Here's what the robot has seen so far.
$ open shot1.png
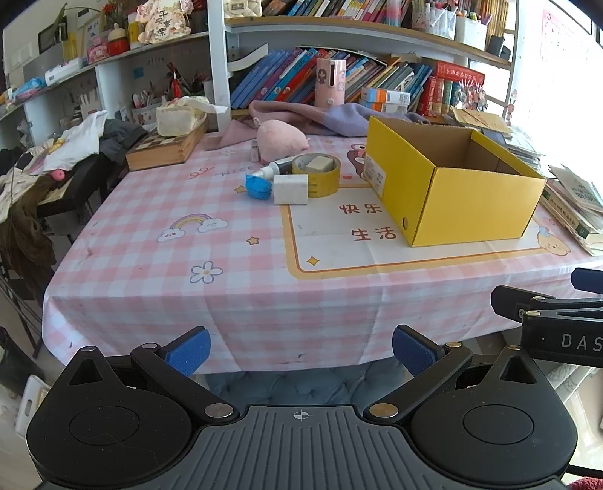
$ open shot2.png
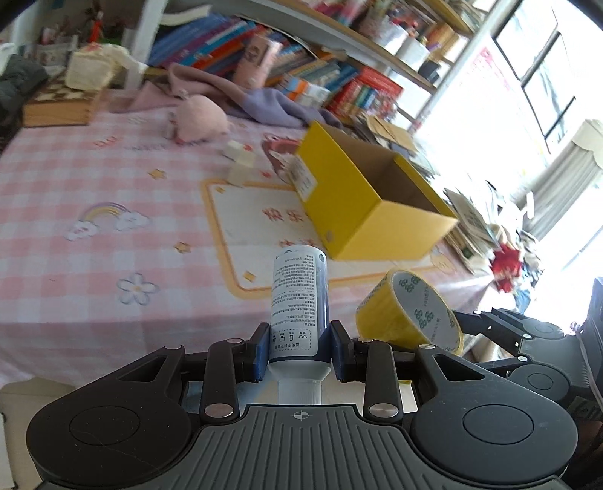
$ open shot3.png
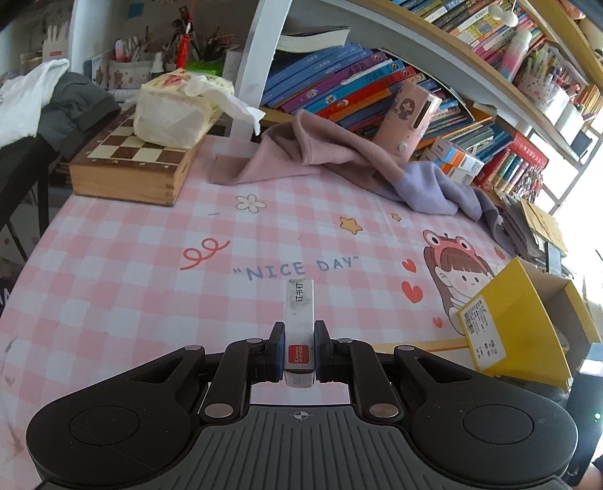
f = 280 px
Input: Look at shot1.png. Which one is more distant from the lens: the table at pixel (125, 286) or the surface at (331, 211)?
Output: the surface at (331, 211)
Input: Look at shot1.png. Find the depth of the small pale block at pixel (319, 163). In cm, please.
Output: 44.7 cm
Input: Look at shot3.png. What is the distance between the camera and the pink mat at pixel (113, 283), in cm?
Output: 21.7 cm
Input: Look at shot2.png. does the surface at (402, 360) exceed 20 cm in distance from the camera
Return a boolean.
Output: false
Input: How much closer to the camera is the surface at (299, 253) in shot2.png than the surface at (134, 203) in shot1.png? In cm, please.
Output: 28.3 cm
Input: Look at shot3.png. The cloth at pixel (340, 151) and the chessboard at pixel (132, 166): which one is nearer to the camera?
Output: the chessboard
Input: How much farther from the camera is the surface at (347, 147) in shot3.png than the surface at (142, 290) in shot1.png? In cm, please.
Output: 12.9 cm
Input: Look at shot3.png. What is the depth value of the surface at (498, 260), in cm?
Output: 49.7 cm
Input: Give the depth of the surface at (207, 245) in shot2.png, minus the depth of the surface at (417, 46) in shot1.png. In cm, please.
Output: -41.4 cm
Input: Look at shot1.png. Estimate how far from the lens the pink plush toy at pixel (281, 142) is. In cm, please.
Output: 49.3 cm
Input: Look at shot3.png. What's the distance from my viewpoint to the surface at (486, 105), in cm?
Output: 56.0 cm
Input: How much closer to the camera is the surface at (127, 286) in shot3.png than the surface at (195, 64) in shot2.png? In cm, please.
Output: 35.1 cm
